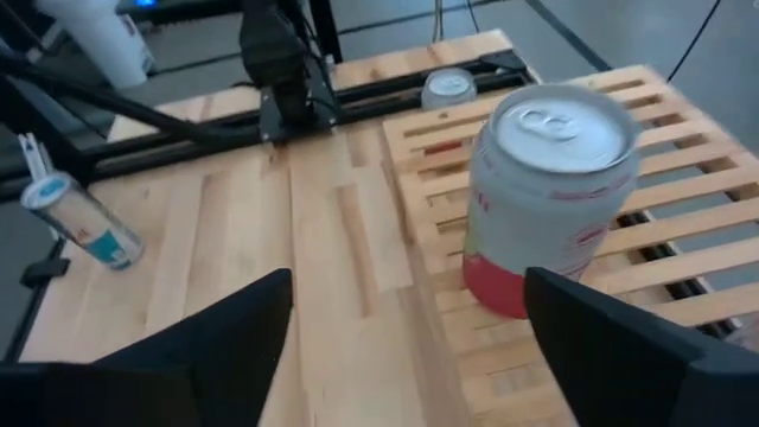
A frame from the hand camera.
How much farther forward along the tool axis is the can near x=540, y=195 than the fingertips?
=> 4.9cm.
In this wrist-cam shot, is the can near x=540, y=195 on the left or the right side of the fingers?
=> Going by the photo, right.
